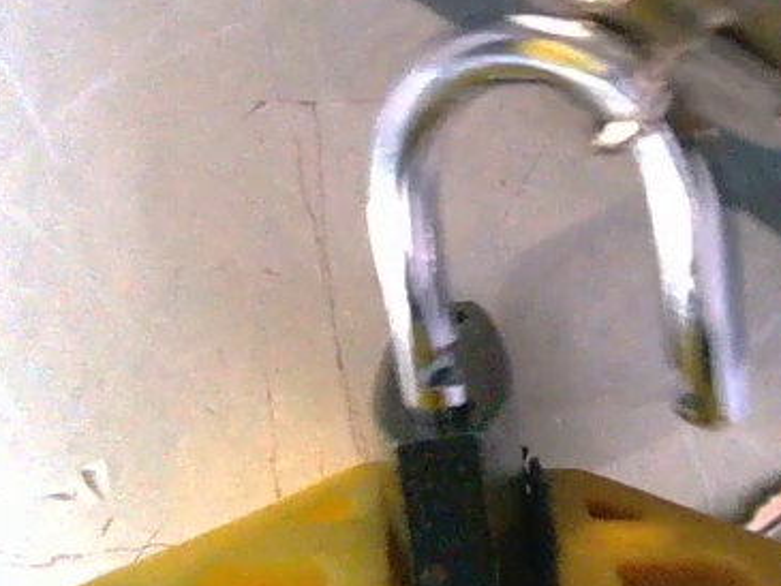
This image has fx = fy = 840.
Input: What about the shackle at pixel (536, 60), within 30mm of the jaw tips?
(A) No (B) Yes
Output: A
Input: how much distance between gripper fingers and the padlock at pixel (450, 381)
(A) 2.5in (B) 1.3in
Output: B
